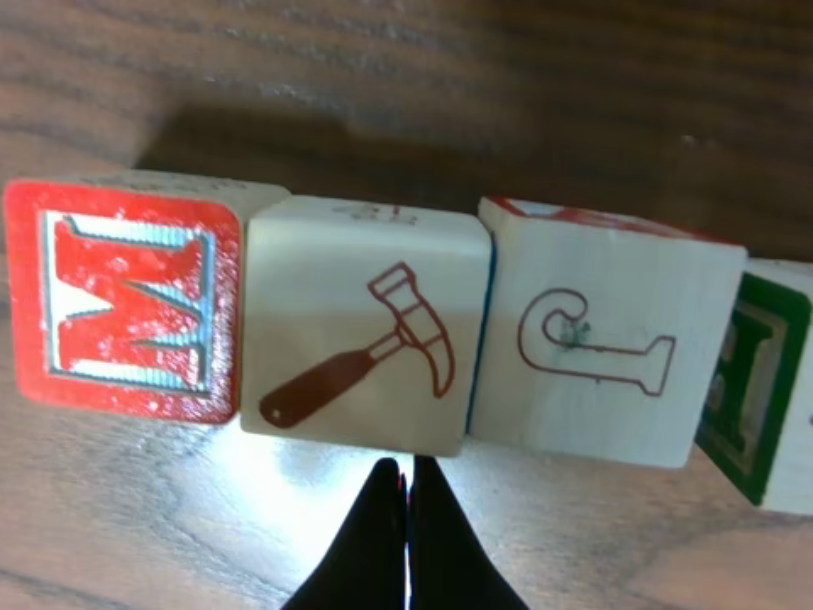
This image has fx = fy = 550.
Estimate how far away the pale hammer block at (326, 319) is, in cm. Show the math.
Actual span ≈ 3.0 cm
Edge pixels: (244, 310), (479, 338)
Apparent span = √((479 − 244)² + (338 − 310)²) = 237 px
Distance = focal length × actual span ÷ apparent span = 550 × 3.0 ÷ 237 = 7.0 cm
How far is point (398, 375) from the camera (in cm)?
7.1
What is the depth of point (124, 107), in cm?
9.3
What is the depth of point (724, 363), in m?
0.081
